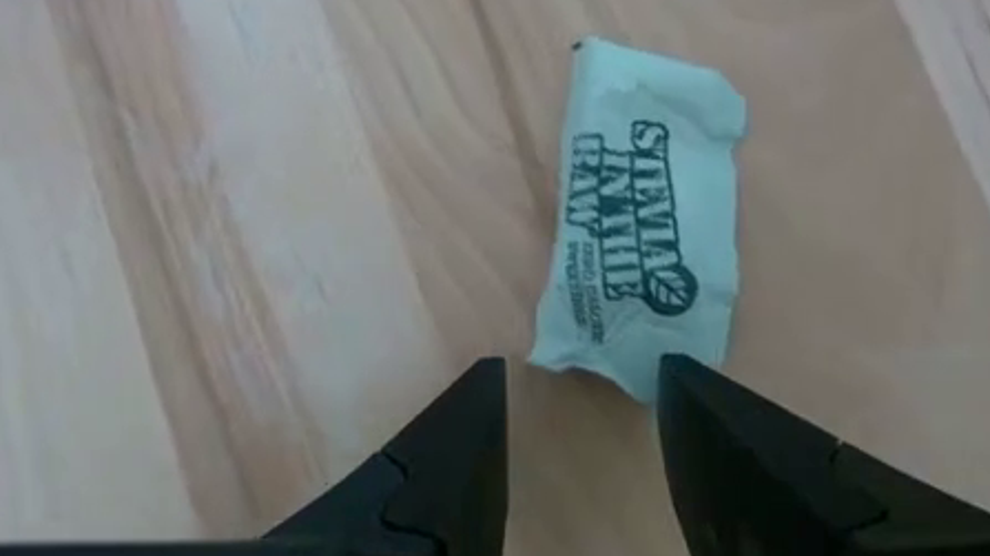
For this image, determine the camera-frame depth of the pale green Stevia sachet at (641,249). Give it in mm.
Depth: 119 millimeters.
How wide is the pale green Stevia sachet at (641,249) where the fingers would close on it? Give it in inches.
About 1.2 inches.
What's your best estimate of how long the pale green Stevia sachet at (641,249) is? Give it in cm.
Roughly 5.8 centimeters.
